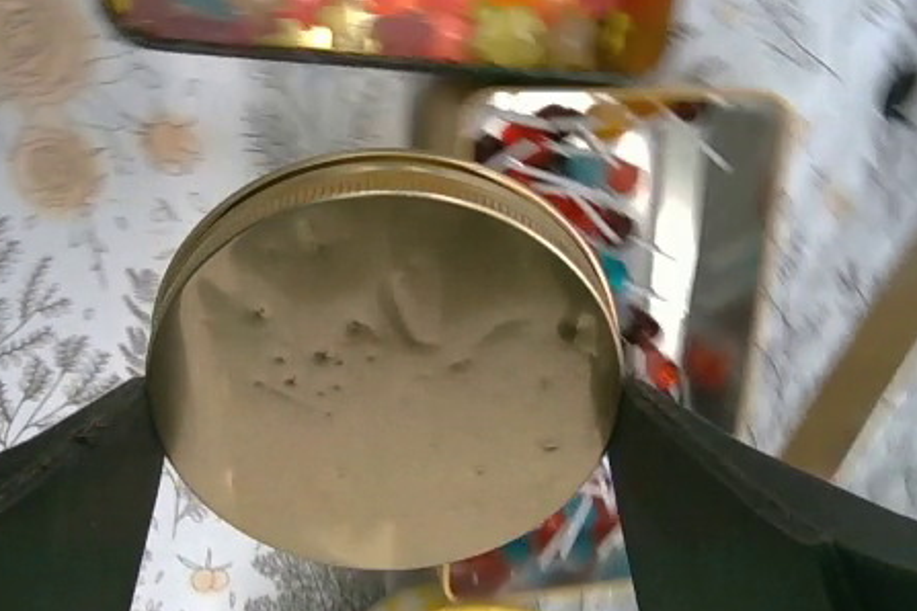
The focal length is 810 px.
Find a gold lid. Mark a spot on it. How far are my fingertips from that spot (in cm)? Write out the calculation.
Where the fingertips would meet: at (389, 397), depth: about 14.9 cm
Gold lid: at (384, 372), depth: about 13.3 cm
Ahead = object depth - fingertip depth = 13.3 - 14.9 = -1.6 cm
Right of the fingertips: about -0.1 cm
Down from the fingertips: about -0.6 cm
Straight-line distance = sqrt(ahead^2 + right^2 + down^2) = sqrt((-1.6)^2 + (-0.1)^2 + (-0.6)^2) = 1.7 cm
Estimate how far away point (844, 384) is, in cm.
29.4
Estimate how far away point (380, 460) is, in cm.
14.2
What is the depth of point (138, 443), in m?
0.129
